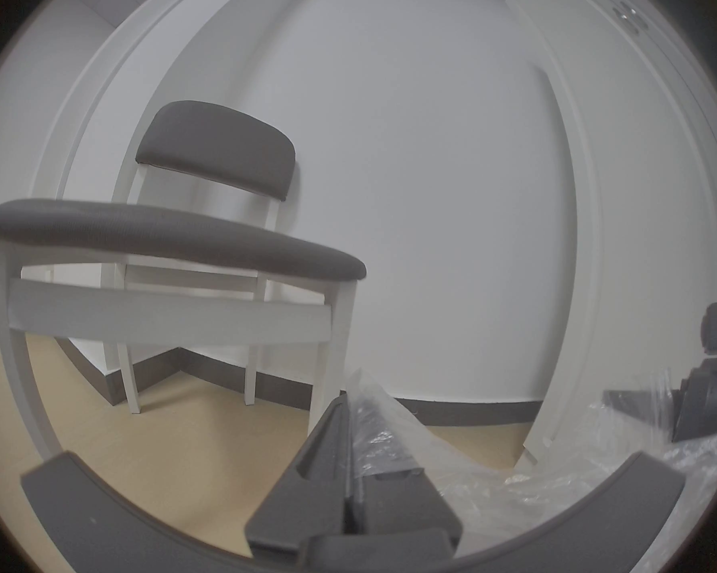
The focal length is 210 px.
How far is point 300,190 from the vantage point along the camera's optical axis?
54.1 centimetres

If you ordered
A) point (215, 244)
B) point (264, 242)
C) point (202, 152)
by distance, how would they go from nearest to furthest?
1. point (215, 244)
2. point (264, 242)
3. point (202, 152)

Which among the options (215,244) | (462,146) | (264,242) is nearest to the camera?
(215,244)

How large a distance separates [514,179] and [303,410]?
98.9cm

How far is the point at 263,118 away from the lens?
0.527 m

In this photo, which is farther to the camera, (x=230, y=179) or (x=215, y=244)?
(x=230, y=179)

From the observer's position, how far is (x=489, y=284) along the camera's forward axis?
21.65 inches

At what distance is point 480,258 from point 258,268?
0.590 metres

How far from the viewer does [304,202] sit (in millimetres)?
543

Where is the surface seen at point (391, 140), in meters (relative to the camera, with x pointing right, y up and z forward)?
(0.100, 0.427, 0.532)

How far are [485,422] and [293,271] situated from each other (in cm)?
80.2

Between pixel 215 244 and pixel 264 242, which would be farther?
pixel 264 242

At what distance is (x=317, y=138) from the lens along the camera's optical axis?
1.747 ft

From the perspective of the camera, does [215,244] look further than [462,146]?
No

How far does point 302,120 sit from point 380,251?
48.1 cm

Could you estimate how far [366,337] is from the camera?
1.831 ft

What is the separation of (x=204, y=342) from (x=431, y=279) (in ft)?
1.731

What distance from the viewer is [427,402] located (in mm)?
563

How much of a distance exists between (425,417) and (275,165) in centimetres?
84.0

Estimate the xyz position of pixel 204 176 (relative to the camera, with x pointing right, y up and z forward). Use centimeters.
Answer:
(-35.1, 25.6, 37.1)

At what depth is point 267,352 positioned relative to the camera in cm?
56.0

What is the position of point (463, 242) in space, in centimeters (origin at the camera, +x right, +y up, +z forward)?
(29.7, 12.6, 54.5)

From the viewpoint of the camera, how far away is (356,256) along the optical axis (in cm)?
54.9
